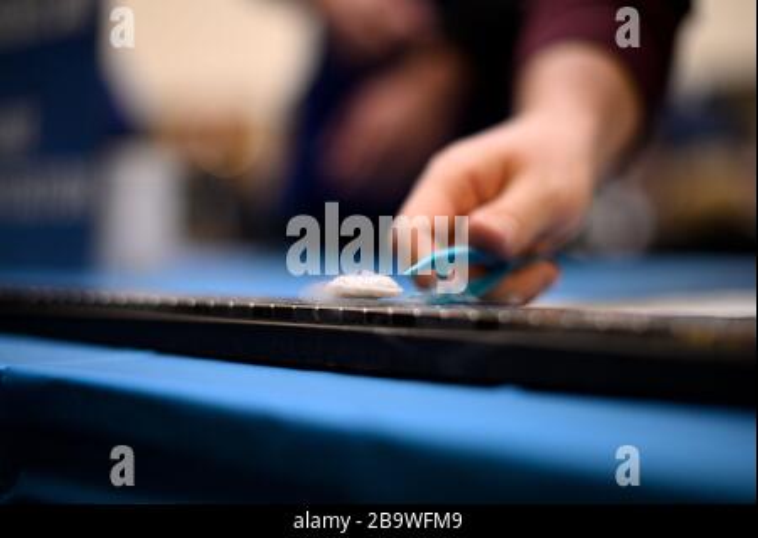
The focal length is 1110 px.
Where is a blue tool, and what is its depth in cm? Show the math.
Location: (474, 258)
Edges: (408, 269), (533, 262)
Span in pixels = √((533 - 408)² + (269 - 262)²) = 125 px
Physical span ≈ 6.2 cm
Distance from the camera = focal length · physical span / span in pixels = 1110 · 6.2 / 125 = 55.1 cm
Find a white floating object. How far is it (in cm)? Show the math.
Location: (364, 285)
Edges: (327, 285), (401, 289)
Span in pixels = √((401 - 327)² + (289 - 285)²) = 74 px
Physical span ≈ 3.3 cm
Distance from the camera = focal length · physical span / span in pixels = 1110 · 3.3 / 74 = 49.5 cm
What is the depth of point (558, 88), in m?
0.671
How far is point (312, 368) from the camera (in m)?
0.445
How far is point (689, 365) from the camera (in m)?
0.372
